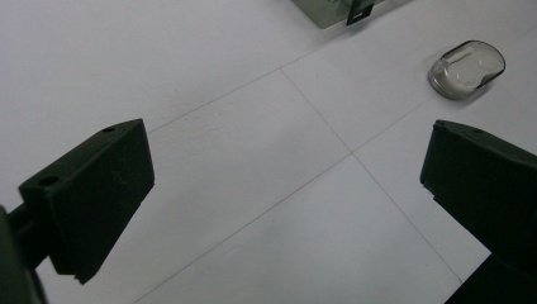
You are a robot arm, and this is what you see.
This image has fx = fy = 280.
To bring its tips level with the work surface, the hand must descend 8.4 cm.
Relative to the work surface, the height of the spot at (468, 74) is 1.8 cm.
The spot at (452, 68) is 1.8 cm above the work surface.
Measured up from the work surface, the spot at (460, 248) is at 0.0 cm.
